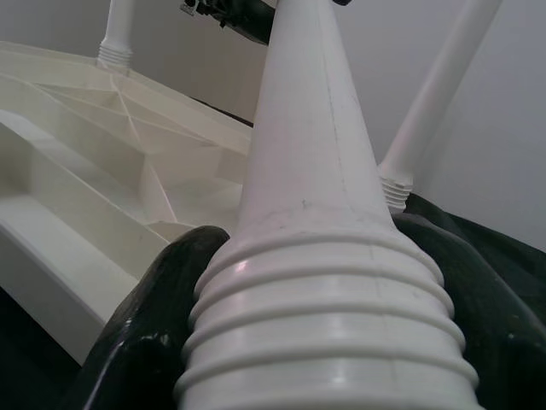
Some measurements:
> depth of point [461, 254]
7 centimeters
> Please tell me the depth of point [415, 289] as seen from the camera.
6 centimeters
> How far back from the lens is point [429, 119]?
40 centimeters
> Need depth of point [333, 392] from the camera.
5 centimeters
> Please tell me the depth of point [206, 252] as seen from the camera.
7 centimeters
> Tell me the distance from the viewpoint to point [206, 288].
6 centimeters
